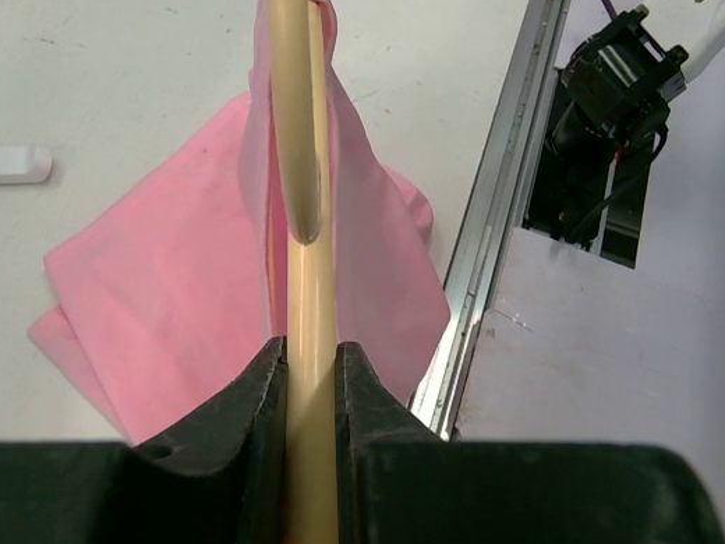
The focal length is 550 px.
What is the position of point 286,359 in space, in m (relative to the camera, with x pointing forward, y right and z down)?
(0.127, -0.018, 0.020)

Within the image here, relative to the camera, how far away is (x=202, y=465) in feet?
0.22

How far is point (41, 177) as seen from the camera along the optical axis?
49.2 cm

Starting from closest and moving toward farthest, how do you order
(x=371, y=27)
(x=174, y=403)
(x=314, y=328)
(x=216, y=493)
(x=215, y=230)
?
(x=216, y=493) < (x=314, y=328) < (x=174, y=403) < (x=215, y=230) < (x=371, y=27)

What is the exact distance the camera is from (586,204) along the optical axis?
54.6cm

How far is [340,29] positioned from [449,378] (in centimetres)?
39.6

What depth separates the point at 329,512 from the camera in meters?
0.10

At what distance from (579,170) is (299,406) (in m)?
0.51

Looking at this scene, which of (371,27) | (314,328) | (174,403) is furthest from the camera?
(371,27)

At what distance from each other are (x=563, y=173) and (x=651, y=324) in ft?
0.55

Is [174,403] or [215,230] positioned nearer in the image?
[174,403]

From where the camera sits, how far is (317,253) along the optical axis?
0.14 m

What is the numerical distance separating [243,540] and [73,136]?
0.55 m

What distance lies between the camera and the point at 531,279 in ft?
1.69

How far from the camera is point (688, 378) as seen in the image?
497 mm

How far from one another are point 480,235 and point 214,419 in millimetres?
466

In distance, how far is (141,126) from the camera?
535 millimetres

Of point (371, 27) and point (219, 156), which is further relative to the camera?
point (371, 27)

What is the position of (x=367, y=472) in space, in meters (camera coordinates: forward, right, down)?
(0.040, 0.000, 0.015)

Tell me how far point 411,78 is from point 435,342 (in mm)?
299

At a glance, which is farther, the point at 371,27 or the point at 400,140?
the point at 371,27

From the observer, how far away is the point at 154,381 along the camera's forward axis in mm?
442

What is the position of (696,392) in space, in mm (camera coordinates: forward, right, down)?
(493, 297, 108)
